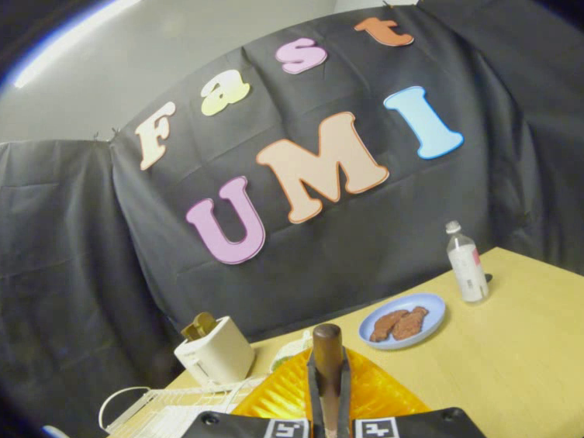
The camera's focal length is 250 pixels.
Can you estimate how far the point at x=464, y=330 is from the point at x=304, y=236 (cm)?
59 centimetres
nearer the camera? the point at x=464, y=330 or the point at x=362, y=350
Going with the point at x=464, y=330.
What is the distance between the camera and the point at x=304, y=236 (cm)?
Its depth is about 83 centimetres.
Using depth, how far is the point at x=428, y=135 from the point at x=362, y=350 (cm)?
Just about 73 centimetres.
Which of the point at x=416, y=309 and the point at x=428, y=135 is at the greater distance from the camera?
The point at x=428, y=135 is the farther one.
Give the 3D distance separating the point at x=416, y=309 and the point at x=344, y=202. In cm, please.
They're about 44 centimetres apart.
